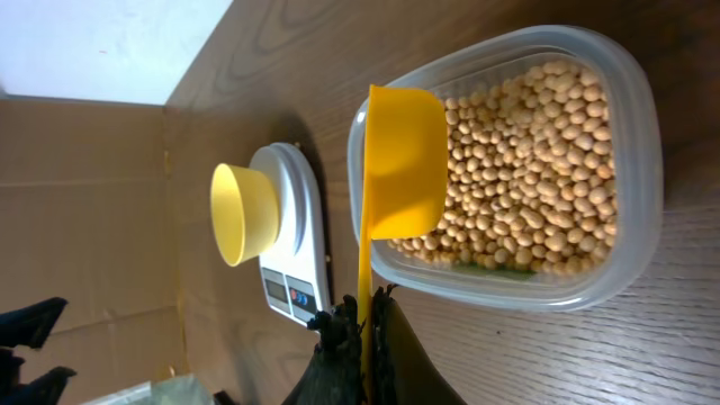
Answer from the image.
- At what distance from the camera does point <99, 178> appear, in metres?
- 0.989m
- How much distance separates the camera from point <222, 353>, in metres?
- 0.787m
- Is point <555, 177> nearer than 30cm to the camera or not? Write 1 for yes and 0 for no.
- 1
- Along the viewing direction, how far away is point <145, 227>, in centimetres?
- 105.4cm
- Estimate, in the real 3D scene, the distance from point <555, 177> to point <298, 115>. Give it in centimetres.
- 33.3cm
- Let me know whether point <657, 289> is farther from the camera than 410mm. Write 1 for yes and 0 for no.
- 0
